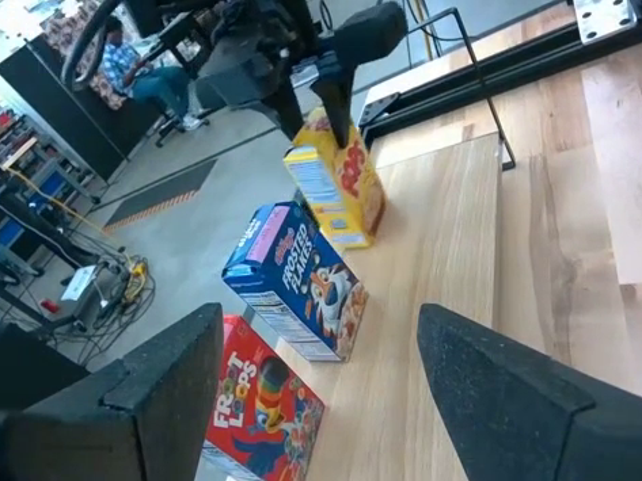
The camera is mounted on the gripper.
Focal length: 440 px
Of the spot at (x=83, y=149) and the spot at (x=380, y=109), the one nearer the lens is the spot at (x=380, y=109).
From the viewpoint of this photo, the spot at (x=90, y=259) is 326 cm away.
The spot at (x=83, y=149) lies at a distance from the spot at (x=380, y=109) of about 504 cm.
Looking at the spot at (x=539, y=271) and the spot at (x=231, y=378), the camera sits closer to the spot at (x=231, y=378).
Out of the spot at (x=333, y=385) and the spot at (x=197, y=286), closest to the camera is the spot at (x=333, y=385).
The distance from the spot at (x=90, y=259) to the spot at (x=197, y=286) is 141 cm.
